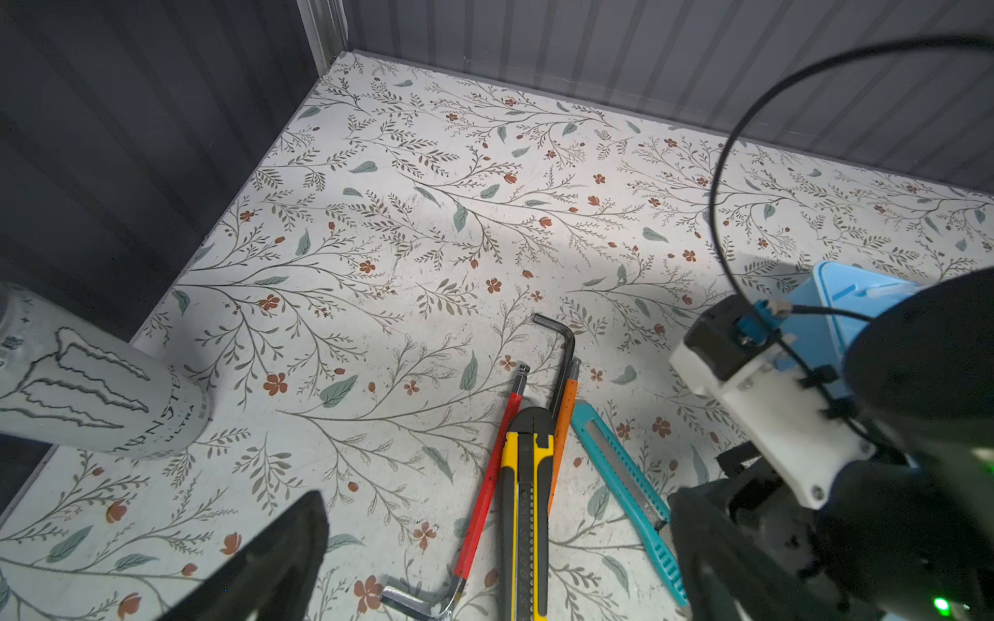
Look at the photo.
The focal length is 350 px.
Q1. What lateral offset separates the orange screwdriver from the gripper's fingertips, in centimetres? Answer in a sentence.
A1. To be in line with the orange screwdriver, the fingertips should slide 5.9 centimetres right.

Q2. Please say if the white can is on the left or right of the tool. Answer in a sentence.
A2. To grasp the white can, the jaws have to slide left.

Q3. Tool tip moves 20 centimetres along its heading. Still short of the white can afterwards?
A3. No.

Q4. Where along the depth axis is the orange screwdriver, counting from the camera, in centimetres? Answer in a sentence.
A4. Looking through the camera, the orange screwdriver is about 29.5 centimetres away.

